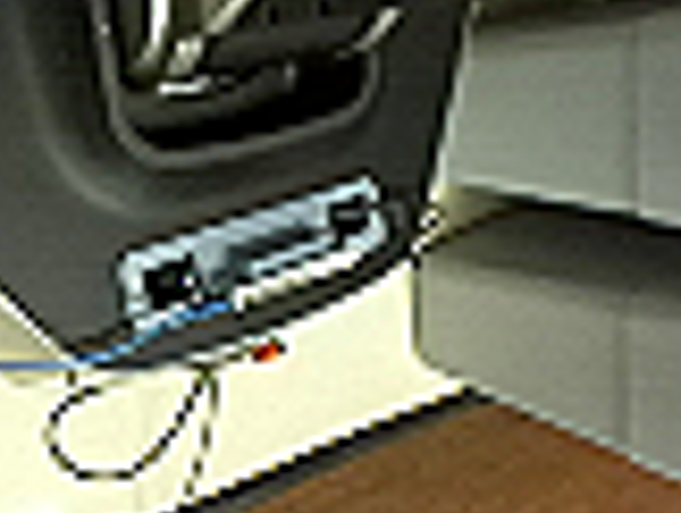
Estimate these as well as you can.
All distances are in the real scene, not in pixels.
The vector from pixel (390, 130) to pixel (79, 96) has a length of 10.7 inches.
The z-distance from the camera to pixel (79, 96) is 16.4 inches.
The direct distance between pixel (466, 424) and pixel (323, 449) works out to 12.1 inches.
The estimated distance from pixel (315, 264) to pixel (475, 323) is 24.1 inches.
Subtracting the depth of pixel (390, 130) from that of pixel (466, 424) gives 27.5 inches.
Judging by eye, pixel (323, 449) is 43.7 inches from the camera.
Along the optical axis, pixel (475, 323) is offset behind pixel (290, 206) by 21.6 inches.
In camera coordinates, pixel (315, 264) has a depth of 20.6 inches.
